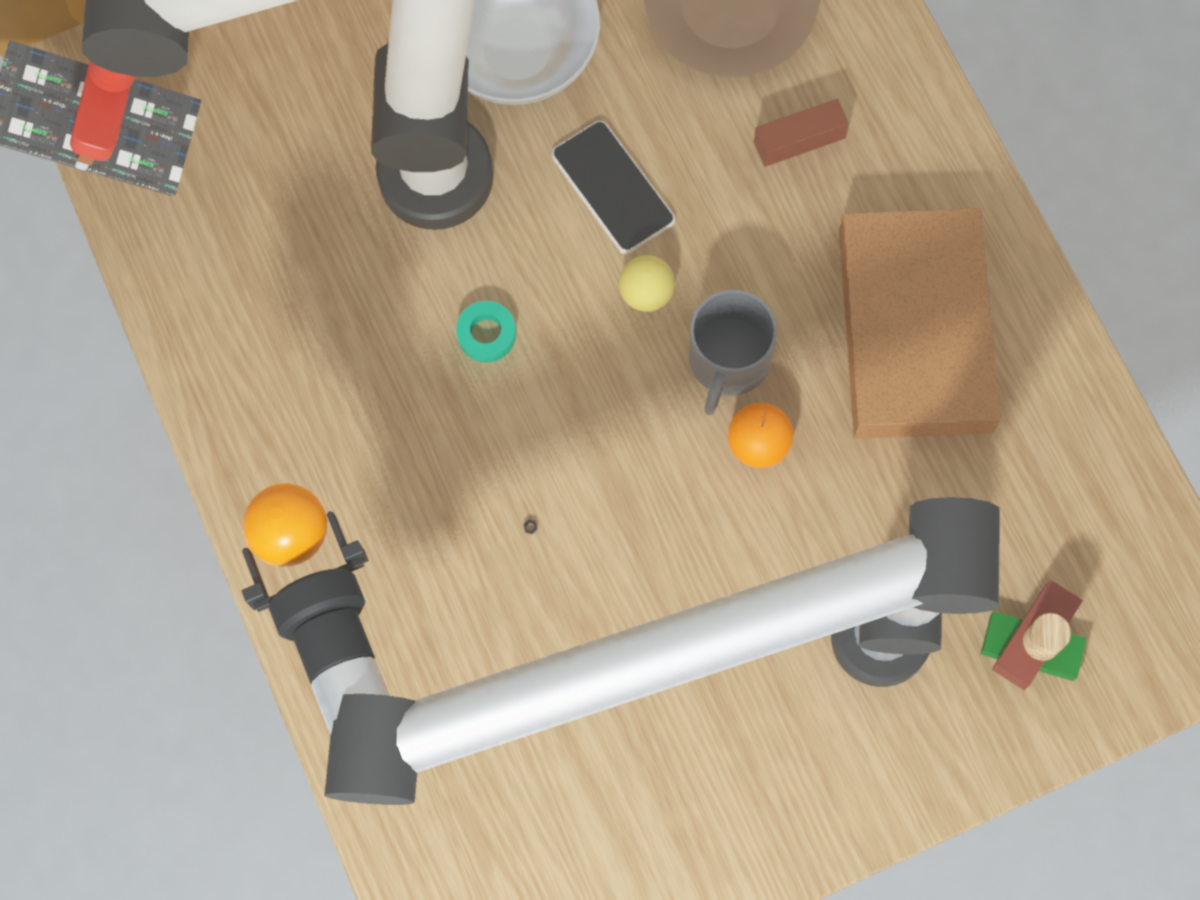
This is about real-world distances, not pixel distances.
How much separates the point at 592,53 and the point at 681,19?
12.7 cm

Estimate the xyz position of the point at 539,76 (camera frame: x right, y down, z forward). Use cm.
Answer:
(-6.4, -39.5, 218.5)

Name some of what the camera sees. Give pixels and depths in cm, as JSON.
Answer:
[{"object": "mug", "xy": [731, 344], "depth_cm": 209.9}, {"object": "cylinder", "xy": [1046, 636], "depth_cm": 191.8}]

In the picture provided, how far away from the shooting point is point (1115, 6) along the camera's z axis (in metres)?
3.253

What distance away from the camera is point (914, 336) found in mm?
2053

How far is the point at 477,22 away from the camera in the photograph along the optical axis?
2.200m

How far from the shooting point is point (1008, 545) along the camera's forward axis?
6.694 ft

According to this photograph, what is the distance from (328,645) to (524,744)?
0.367m

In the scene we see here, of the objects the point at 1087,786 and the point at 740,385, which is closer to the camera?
the point at 740,385

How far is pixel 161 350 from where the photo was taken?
211.2 centimetres

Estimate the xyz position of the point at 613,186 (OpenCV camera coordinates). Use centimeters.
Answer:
(1.4, -27.3, 214.5)

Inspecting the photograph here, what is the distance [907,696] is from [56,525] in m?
1.520

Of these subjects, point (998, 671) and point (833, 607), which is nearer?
point (833, 607)

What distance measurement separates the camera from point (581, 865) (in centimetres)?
196.1

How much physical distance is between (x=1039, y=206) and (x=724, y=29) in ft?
3.627

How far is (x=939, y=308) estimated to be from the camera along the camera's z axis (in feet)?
6.760

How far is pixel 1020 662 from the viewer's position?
1960mm

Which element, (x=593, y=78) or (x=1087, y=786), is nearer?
(x=593, y=78)
